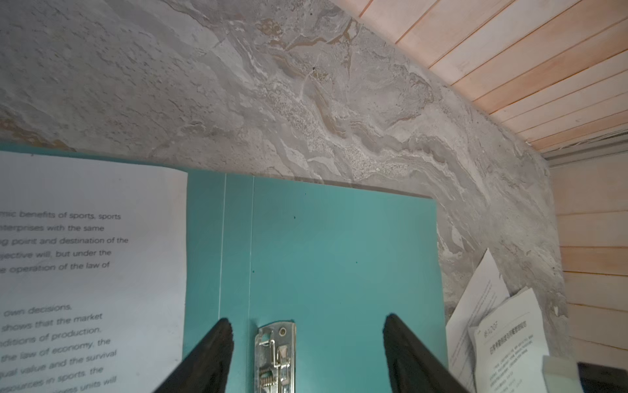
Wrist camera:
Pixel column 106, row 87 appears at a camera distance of 14 centimeters.
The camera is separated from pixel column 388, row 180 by 25 centimeters.
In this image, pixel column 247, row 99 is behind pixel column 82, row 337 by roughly 6 centimeters.
